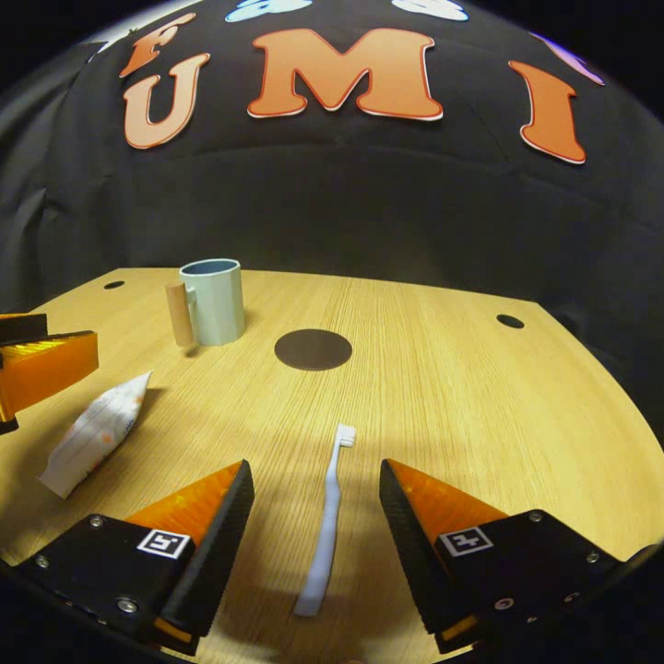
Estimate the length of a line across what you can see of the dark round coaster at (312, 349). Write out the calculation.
True span ≈ 9.1 cm
Opposite edges: (275, 346), (351, 353)
Span in pixels = √((351 - 275)² + (353 - 346)²) = 76 px
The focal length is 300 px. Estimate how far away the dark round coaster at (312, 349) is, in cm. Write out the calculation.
Depth = focal length · true span / span in pixels = 300 · 9.1 / 76 = 35.9 cm
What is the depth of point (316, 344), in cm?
36.1
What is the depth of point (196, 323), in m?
0.334
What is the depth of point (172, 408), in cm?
24.7
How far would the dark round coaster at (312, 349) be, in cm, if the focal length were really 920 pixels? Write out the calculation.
Depth = focal length · true span / span in pixels = 920 · 9.1 / 76 = 110.2 cm
